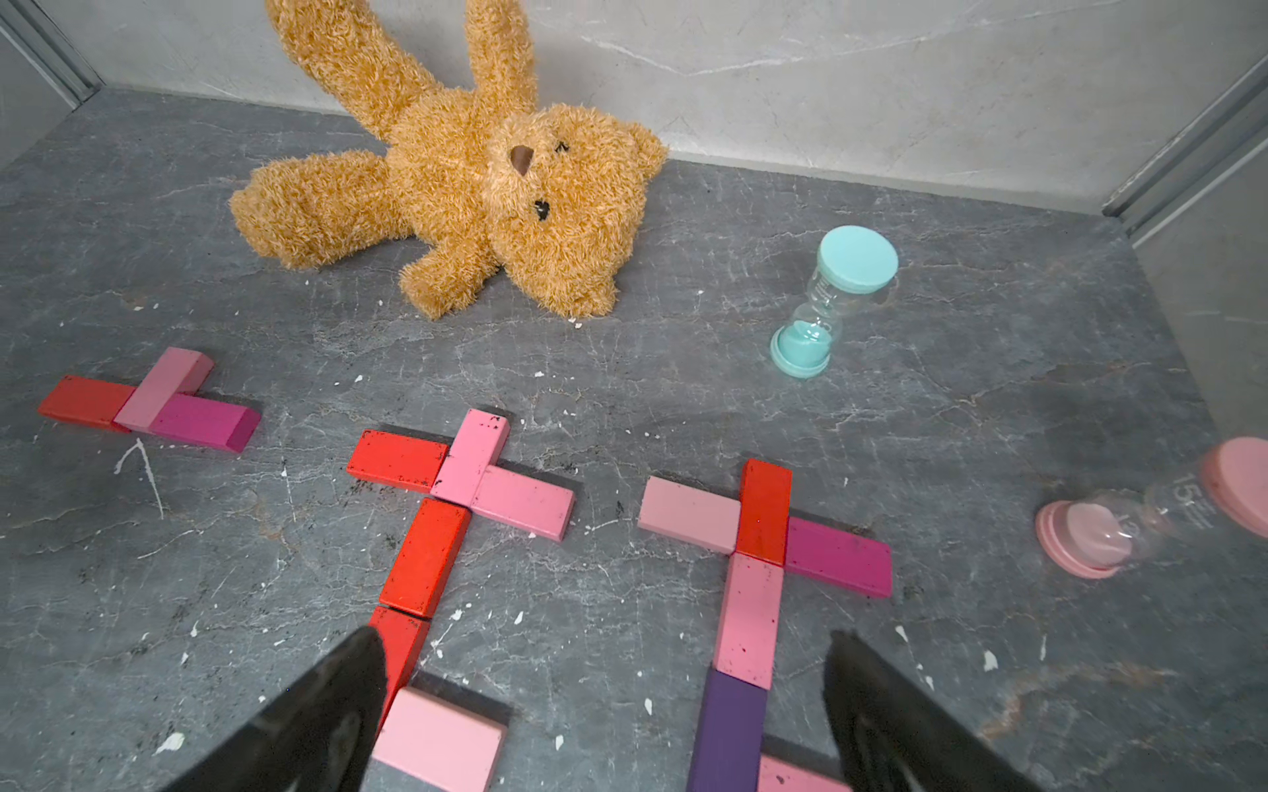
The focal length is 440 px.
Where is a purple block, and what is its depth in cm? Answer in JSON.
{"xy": [733, 711], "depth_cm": 22.9}
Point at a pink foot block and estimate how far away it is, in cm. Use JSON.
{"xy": [693, 515], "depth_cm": 27.5}
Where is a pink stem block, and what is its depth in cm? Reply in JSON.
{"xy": [178, 375], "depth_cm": 32.5}
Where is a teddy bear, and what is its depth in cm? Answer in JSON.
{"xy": [517, 185], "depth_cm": 29.4}
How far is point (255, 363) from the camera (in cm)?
34.6
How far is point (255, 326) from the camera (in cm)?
36.1
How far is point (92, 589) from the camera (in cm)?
27.2
